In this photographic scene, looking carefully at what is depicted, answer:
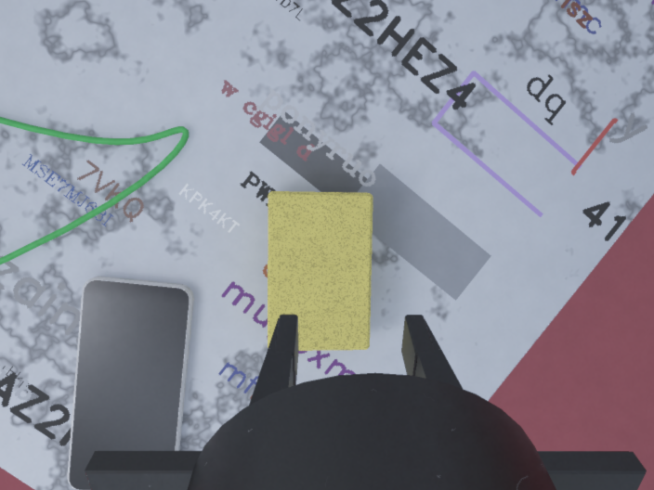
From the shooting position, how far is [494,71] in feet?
1.079

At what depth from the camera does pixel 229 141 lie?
1.040ft

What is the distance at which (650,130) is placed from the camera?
34.3 centimetres

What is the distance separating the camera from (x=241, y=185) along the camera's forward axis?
1.050ft

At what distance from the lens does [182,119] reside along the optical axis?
12.33 inches

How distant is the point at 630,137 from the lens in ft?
1.121

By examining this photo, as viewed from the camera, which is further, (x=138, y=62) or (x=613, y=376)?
(x=613, y=376)

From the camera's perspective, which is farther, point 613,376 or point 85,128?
point 613,376

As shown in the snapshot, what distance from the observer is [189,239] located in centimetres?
32.0

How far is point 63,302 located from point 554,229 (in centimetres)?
36.7

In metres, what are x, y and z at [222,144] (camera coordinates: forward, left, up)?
(0.317, 0.075, 0.072)

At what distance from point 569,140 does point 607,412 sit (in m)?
1.125

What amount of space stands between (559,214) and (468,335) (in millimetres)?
116

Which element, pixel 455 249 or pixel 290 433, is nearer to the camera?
pixel 290 433

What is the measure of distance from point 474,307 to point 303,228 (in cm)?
15.1

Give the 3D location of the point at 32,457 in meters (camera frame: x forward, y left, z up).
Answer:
(0.323, 0.214, -0.155)

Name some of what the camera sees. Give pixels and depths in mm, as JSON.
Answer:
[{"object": "phone", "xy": [129, 369], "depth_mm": 315}, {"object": "sponge", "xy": [320, 266], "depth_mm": 291}]

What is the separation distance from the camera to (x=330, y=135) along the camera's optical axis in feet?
1.058
